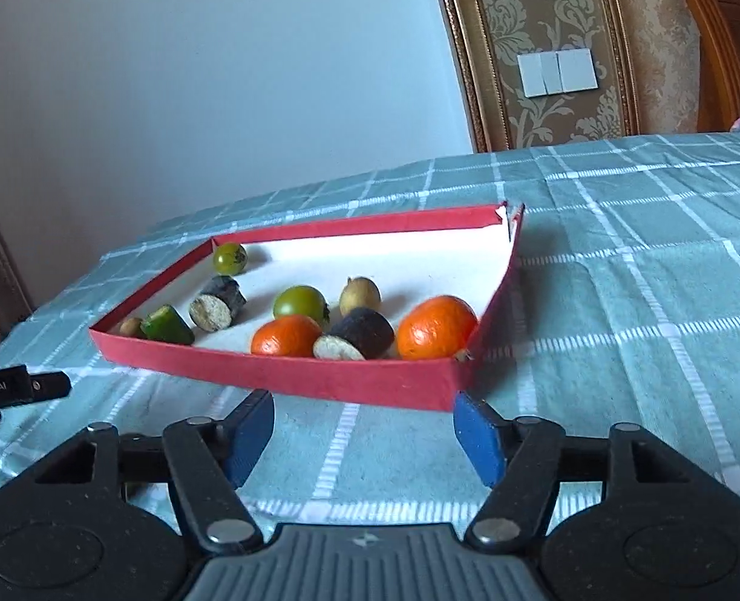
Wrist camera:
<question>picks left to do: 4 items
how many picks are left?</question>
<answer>There are 4 items left to pick.</answer>
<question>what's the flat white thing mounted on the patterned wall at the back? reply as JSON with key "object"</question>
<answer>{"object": "light switch panel"}</answer>
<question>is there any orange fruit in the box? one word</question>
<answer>Yes</answer>
<question>From this vantage point, how far off is the shallow red tray at (308,378)? A rough figure will do. Say it as you would aloud.</question>
<answer>nine inches</answer>
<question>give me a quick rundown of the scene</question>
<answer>A shallow box with red sides and a white inside sits on a blue-green cloth with white lines, holding orange and green fruit plus some dark-skinned cut chunks. Black gripper fingers with blue tips are in the foreground. Behind are a plain pale wall and a patterned panel with a white switch plate.</answer>
